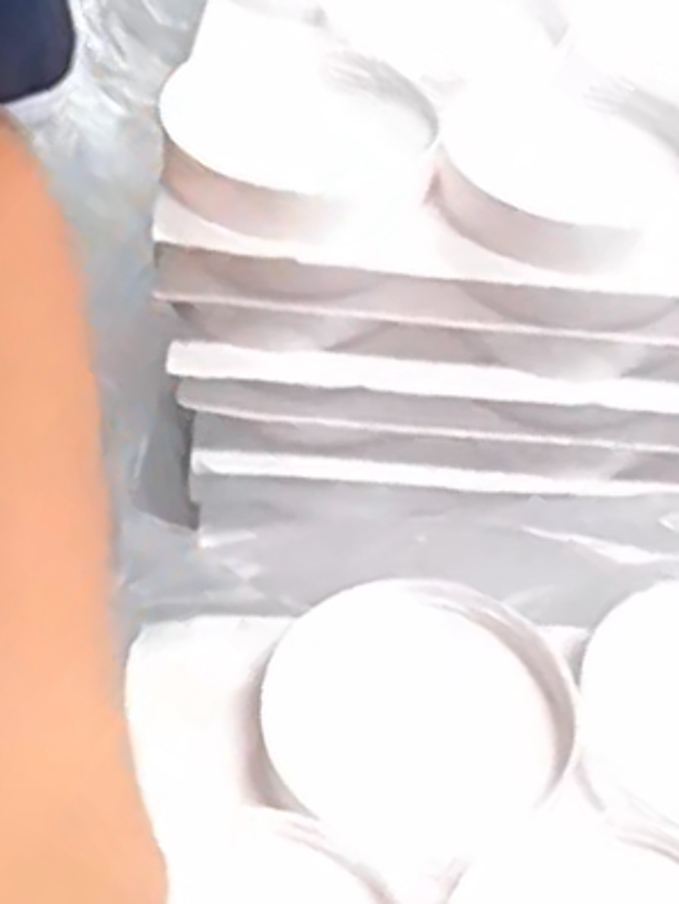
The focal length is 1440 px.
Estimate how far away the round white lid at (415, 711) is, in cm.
35.9
